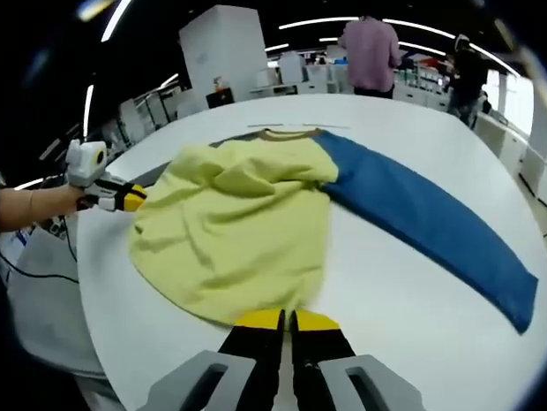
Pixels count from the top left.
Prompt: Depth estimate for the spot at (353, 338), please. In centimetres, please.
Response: about 8.5 centimetres

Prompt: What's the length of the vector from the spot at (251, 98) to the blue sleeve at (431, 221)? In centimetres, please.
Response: about 312.1 centimetres

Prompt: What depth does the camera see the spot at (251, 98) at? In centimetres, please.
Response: about 266.4 centimetres

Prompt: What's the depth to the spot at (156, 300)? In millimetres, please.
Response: about 133 millimetres

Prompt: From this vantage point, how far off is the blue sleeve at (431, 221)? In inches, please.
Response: about 5.2 inches

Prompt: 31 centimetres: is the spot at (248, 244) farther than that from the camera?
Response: nope

